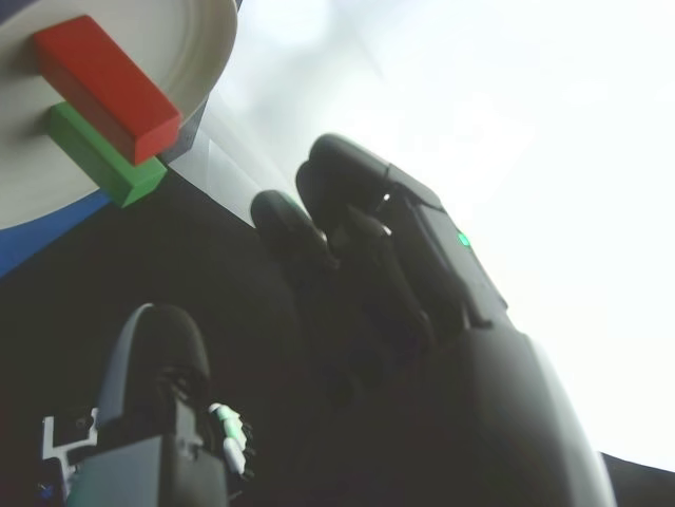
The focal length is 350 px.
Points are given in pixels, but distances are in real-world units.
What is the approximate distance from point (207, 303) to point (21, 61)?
327 mm

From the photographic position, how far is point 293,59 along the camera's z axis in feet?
1.006

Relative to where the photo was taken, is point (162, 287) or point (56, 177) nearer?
point (56, 177)

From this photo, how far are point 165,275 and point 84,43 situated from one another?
1.023ft

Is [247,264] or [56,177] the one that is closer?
[56,177]

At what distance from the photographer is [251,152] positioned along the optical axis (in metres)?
0.422

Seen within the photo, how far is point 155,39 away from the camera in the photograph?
203 millimetres

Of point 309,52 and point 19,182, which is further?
point 309,52

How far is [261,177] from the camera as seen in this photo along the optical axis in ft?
1.459

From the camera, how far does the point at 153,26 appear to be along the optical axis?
0.192 meters

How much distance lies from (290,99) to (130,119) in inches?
8.63

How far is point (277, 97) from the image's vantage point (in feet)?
1.145

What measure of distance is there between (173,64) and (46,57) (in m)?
0.097

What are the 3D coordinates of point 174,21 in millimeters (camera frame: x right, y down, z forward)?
(-108, -143, 198)

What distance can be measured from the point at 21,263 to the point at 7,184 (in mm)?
180

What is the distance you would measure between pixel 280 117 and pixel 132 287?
0.837 feet

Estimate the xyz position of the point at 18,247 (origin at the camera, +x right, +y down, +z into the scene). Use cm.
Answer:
(-30.4, -2.0, 30.1)

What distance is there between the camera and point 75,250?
363 millimetres

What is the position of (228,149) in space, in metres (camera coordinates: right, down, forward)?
(-0.165, -0.150, 0.433)

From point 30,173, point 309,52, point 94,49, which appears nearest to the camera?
point 94,49

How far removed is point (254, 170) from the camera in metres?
0.441

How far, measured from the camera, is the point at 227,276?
463mm

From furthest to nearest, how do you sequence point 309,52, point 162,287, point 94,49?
point 162,287 > point 309,52 > point 94,49
